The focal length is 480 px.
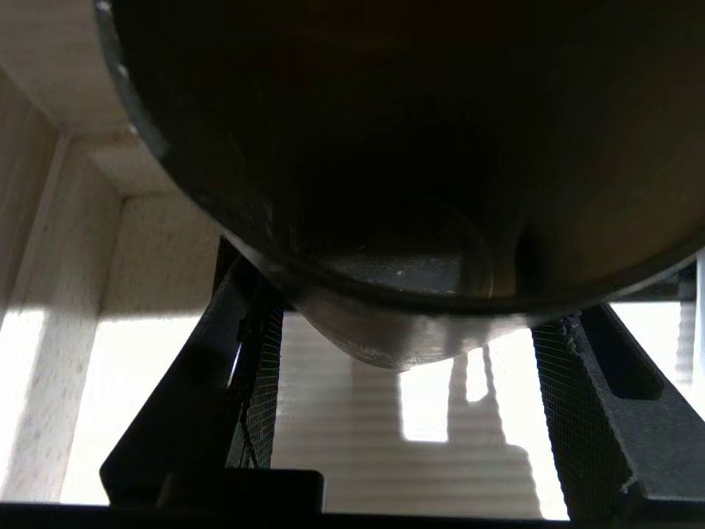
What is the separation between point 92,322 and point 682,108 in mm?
261

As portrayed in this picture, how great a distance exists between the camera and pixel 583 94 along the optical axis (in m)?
0.081

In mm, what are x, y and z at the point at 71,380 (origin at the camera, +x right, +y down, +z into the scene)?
(-133, 55, 227)

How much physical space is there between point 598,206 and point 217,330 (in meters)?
0.066

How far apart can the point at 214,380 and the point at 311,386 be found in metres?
0.124

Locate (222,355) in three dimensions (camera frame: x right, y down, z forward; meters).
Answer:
(-0.021, 0.015, 0.078)

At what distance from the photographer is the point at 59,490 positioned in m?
0.214

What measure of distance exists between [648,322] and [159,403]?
7.11 inches

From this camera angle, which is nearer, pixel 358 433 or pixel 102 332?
pixel 358 433

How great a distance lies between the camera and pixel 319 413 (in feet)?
0.614

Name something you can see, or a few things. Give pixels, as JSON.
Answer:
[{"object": "dark cup", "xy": [453, 146]}]

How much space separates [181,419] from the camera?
2.64 inches

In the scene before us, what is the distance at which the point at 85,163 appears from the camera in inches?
9.89

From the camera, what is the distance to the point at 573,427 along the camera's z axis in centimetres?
7.8

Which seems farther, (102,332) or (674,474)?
(102,332)

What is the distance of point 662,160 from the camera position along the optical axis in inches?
2.44

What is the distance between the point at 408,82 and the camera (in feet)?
0.336
